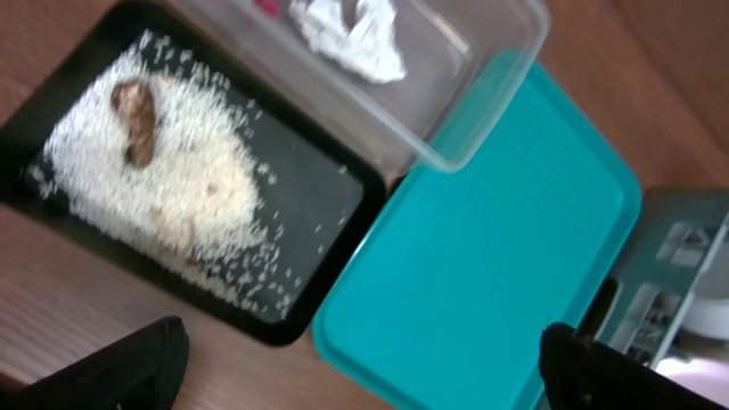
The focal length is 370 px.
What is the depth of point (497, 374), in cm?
44.1
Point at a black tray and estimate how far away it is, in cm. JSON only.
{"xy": [302, 153], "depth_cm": 36.2}
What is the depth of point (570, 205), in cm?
47.6
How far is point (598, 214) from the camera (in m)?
0.492
